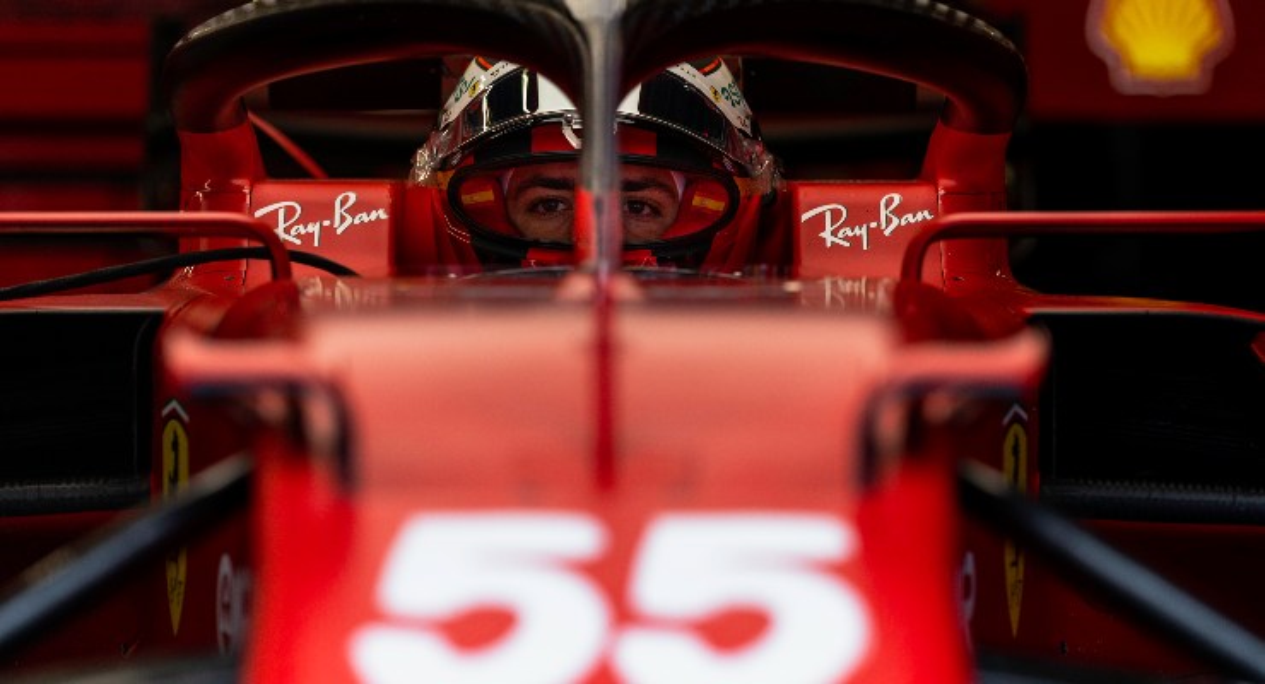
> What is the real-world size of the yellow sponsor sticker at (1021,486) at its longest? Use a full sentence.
The span of the yellow sponsor sticker at (1021,486) along its longest direction is 0.13 metres.
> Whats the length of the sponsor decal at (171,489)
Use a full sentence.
The actual length of the sponsor decal at (171,489) is close to 0.14 metres.
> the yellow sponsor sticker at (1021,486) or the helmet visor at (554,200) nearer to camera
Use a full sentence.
Between the helmet visor at (554,200) and the yellow sponsor sticker at (1021,486), the nearer to the camera turns out to be the yellow sponsor sticker.
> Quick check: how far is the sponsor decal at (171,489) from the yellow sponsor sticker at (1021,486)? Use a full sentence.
The direct distance between the sponsor decal at (171,489) and the yellow sponsor sticker at (1021,486) works out to 0.52 metres.
